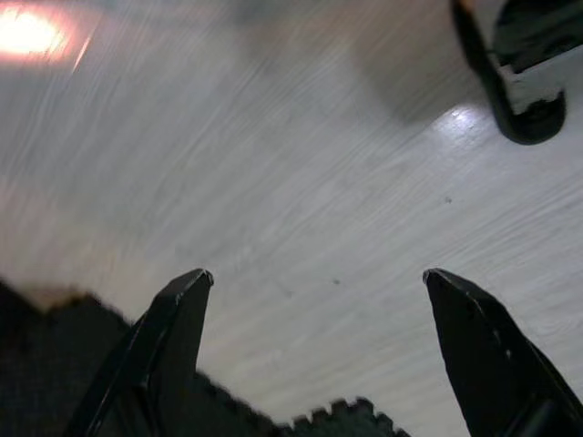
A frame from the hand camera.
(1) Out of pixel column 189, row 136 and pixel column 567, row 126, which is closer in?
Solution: pixel column 567, row 126
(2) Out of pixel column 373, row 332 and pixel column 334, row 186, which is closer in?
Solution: pixel column 334, row 186
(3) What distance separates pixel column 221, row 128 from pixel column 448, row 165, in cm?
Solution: 29.9 centimeters
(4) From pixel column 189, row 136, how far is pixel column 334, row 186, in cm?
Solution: 21.1 centimeters
